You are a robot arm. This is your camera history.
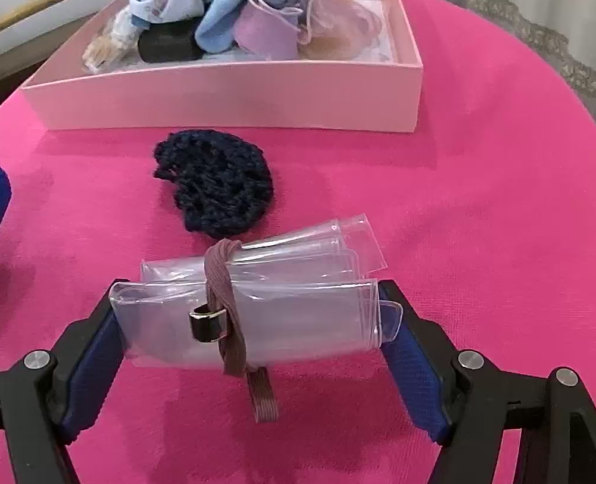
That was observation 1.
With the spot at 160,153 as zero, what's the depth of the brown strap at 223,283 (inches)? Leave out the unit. -4.0
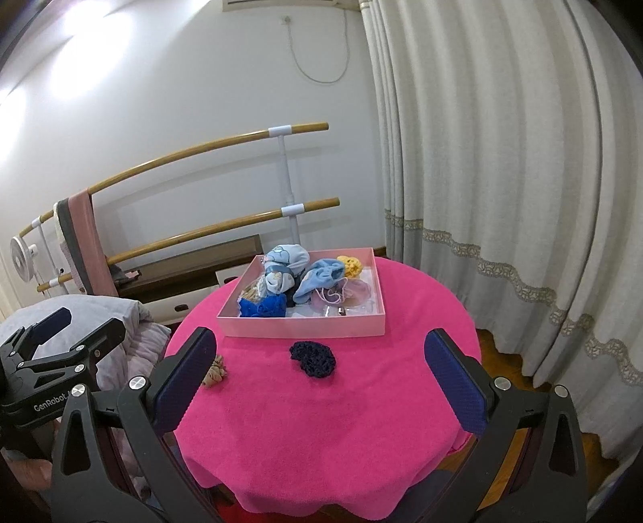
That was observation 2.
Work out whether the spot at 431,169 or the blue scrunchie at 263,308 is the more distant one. spot at 431,169
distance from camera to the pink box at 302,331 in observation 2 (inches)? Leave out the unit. 15.8
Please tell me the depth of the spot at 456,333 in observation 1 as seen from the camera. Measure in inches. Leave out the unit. 5.8
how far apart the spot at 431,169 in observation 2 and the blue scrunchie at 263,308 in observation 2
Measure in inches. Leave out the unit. 48.6
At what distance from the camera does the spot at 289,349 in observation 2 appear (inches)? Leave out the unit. 14.5
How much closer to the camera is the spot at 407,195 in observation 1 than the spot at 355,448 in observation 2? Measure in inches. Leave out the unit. 1.5
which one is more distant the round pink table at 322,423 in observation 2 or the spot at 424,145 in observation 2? spot at 424,145 in observation 2
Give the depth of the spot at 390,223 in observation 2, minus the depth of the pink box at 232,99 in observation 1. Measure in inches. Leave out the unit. 63.8
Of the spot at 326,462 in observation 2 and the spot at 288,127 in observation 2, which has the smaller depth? spot at 326,462 in observation 2
